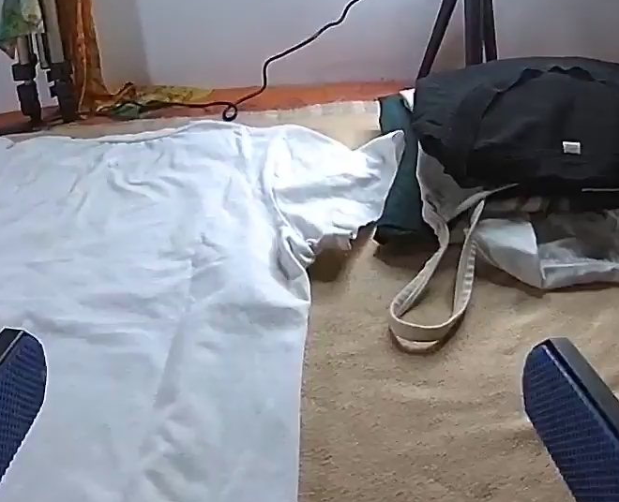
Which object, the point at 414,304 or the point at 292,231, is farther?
the point at 292,231

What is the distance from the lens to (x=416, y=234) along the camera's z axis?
0.395 metres

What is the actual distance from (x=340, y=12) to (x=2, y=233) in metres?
0.438

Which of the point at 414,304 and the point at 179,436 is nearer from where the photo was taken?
the point at 179,436

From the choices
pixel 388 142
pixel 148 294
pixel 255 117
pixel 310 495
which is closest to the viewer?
pixel 310 495

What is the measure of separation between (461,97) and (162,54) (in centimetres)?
39.0

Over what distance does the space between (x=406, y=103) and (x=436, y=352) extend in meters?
0.247

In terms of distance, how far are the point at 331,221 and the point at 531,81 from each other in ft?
0.662

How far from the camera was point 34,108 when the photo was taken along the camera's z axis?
0.629 meters

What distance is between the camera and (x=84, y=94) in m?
0.630

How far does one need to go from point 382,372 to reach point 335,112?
0.356 meters

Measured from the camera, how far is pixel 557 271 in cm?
35.8

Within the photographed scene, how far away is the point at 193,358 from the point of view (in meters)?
0.326

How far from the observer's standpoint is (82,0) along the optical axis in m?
0.573

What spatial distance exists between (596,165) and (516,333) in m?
0.139

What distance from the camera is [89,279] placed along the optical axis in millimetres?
387

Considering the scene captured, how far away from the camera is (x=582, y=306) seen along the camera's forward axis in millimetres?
345

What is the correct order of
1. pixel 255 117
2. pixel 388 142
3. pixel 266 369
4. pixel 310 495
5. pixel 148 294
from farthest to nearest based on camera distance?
pixel 255 117 → pixel 388 142 → pixel 148 294 → pixel 266 369 → pixel 310 495

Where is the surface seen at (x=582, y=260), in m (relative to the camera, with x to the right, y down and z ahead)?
(0.183, 0.011, 0.361)

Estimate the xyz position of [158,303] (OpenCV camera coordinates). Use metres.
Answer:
(-0.096, 0.035, 0.364)

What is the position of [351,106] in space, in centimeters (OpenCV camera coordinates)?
(4.6, -15.6, 61.7)

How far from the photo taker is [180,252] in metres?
0.408
